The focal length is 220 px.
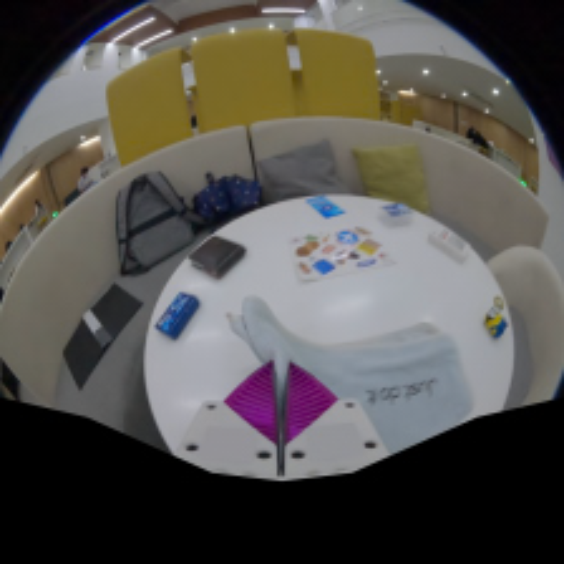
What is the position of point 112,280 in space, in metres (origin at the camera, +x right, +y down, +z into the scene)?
(-0.886, -0.002, 0.889)

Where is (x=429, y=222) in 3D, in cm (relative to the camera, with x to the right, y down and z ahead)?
(43.5, -17.3, 52.9)

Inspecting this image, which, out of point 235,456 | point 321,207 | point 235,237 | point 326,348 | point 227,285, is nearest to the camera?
point 235,456

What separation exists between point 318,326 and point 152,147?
4.551 ft

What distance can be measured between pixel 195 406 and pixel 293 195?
1.019m

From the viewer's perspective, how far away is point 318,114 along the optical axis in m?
1.056

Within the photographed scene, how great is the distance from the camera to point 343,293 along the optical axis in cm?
39.6

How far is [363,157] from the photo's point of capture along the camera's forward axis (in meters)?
1.011

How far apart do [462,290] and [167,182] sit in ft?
3.914

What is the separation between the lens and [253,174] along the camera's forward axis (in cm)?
118.3

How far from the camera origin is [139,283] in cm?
84.9

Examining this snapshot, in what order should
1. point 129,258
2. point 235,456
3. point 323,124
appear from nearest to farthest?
point 235,456 → point 129,258 → point 323,124

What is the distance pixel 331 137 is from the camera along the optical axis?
3.387 feet

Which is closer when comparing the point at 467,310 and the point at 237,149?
the point at 467,310

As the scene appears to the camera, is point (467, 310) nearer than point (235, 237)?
Yes

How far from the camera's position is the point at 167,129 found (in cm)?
93.5

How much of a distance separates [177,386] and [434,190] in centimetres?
144.6

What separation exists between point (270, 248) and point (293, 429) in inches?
17.92

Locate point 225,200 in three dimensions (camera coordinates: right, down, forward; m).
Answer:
(-0.282, -0.402, 1.019)

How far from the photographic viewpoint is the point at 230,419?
8.5cm

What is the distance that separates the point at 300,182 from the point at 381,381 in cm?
99.6

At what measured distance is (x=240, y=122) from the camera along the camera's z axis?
101.5 centimetres

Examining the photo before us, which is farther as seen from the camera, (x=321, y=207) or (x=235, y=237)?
(x=321, y=207)
